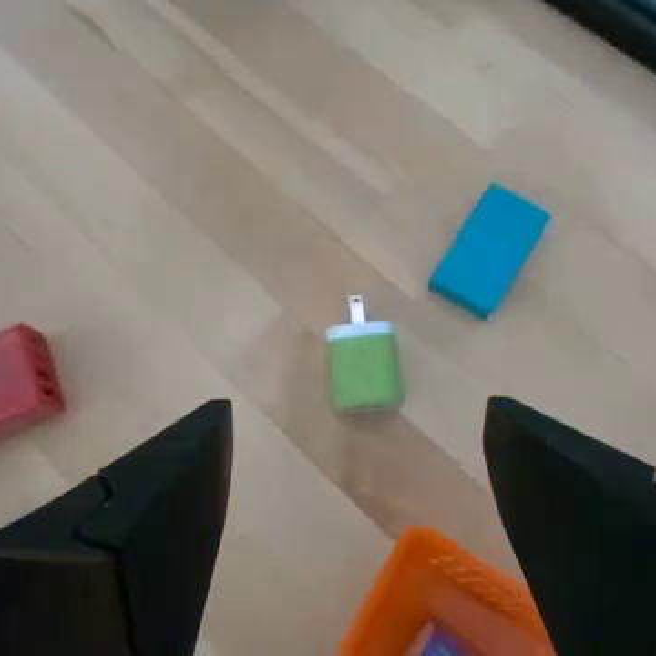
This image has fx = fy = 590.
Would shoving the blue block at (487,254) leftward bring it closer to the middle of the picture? yes
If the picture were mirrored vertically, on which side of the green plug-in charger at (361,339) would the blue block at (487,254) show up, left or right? right
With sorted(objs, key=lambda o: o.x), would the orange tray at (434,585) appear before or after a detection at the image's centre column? after
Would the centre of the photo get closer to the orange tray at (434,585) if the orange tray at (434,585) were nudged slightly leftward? yes
